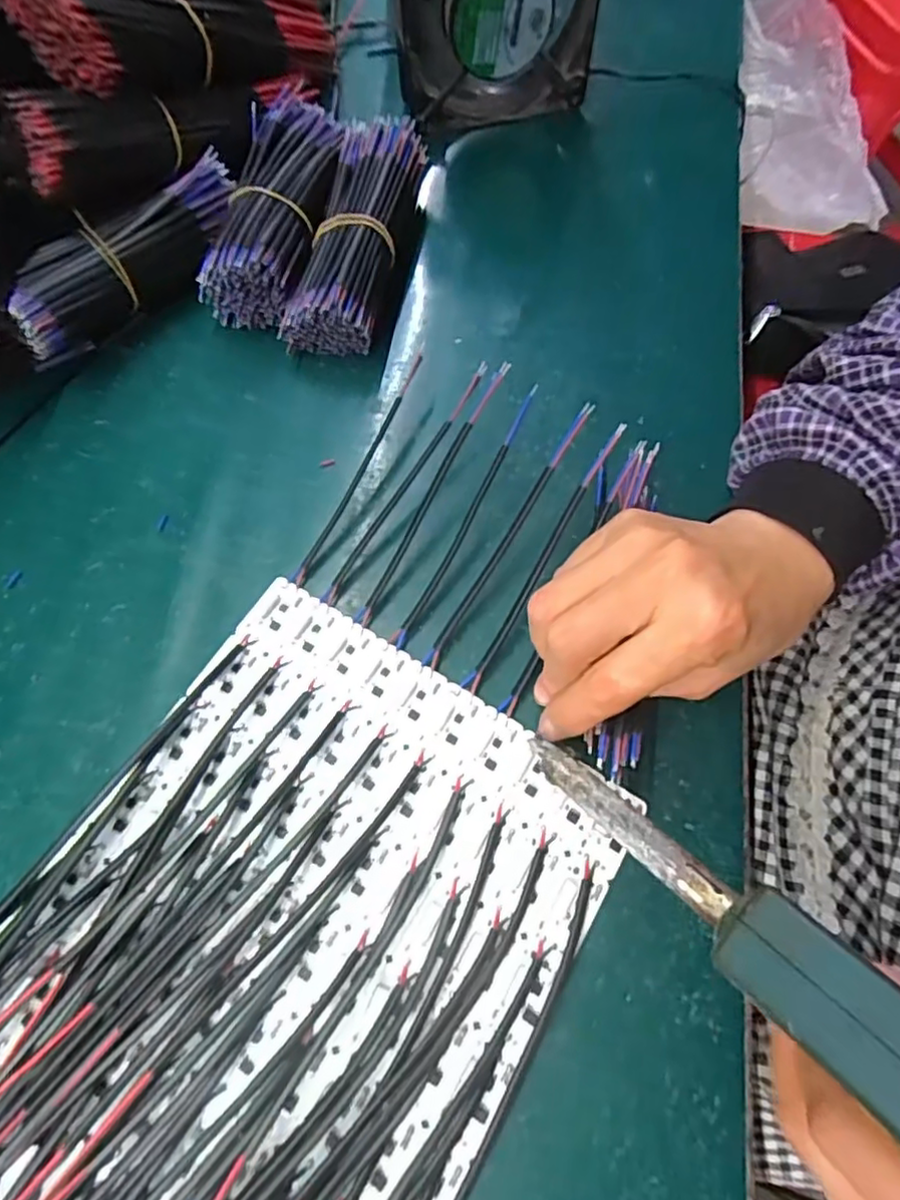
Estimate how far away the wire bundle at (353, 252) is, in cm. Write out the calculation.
Edge pixels: (402, 117), (321, 356)
Actual size: about 14.9 cm
Apparent size = sqrt((402 - 321)^2 + (356 - 117)^2) = 252 px
Focal length: about 640 px
Depth = focal length * actual size / apparent size = 640 * 14.9 / 252 = 37.8 cm
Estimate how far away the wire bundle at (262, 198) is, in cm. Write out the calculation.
Edge pixels: (314, 104), (228, 328)
Actual size: about 14.6 cm
Apparent size = sqrt((314 - 228)^2 + (328 - 104)^2) = 240 px
Depth = focal length * actual size / apparent size = 640 * 14.6 / 240 = 38.9 cm
